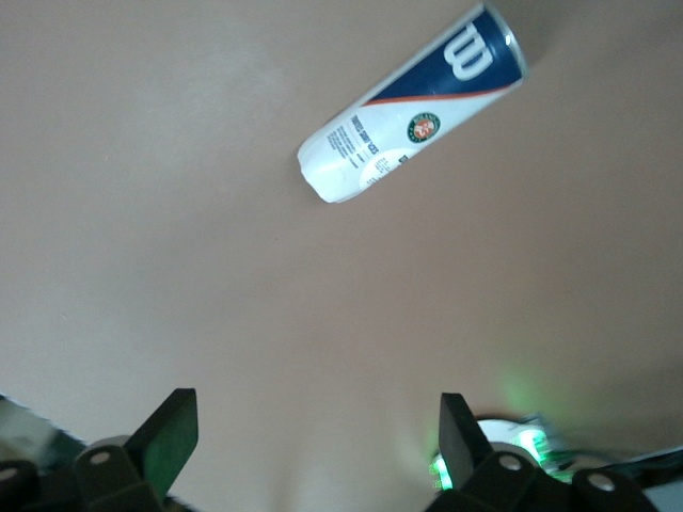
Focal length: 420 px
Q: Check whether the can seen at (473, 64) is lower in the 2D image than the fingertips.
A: No.
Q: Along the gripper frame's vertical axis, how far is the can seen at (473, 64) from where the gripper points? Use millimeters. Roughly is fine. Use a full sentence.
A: In the tool frame, the up-or-down offset from the tool line to the can seen at (473, 64) is 204 millimetres up.
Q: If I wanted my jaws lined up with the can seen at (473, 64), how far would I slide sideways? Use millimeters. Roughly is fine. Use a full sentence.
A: The side-to-side move that centers the gripper on the can seen at (473, 64) is 113 millimetres to the right.
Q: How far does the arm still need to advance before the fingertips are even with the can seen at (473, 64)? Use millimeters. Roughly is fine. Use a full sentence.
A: The approach-axis offset between the TCP and the can seen at (473, 64) is 183 millimetres.
